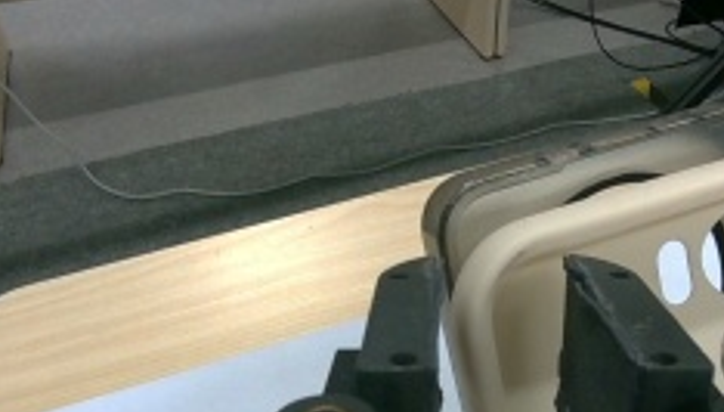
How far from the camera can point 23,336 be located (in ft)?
1.057

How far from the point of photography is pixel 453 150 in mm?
1487

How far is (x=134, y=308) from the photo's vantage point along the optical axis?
32.7 centimetres

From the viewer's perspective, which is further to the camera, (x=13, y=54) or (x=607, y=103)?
(x=13, y=54)

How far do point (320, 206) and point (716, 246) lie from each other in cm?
128.0

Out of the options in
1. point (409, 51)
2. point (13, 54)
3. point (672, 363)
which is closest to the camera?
point (672, 363)

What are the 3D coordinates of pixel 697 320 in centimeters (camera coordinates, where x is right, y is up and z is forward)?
(6.5, -2.2, 12.1)

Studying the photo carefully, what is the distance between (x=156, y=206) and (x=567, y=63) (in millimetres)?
1052

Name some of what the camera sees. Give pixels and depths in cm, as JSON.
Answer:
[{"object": "cream phone case", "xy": [527, 363], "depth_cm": 9.4}]

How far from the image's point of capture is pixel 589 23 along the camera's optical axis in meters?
1.867

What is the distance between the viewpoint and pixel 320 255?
343 mm

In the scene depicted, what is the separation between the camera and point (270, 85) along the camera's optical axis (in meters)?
1.759

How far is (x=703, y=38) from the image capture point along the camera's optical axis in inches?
64.61

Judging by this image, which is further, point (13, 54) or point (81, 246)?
point (13, 54)

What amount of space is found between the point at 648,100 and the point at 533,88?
0.907ft

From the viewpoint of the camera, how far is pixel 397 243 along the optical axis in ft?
1.130

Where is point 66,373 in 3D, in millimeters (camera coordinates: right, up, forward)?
(-127, -73, 302)

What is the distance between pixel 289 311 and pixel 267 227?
2.40 inches
